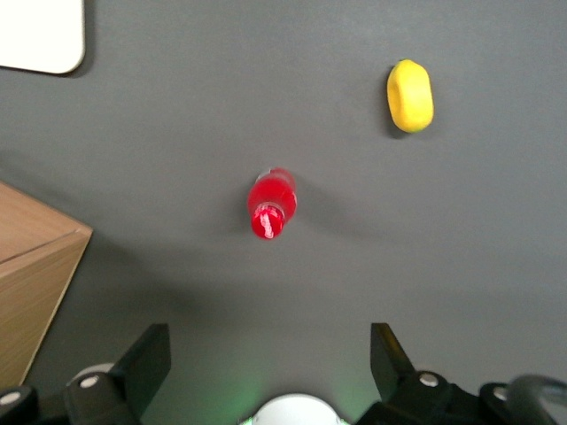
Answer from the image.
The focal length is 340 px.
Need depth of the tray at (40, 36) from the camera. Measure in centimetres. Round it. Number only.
41
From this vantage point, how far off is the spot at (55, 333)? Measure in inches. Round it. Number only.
20
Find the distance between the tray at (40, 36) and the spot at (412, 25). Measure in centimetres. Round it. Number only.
45
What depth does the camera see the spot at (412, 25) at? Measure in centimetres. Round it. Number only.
42
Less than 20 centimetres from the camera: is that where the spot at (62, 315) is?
No.
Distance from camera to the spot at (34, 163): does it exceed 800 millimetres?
No.
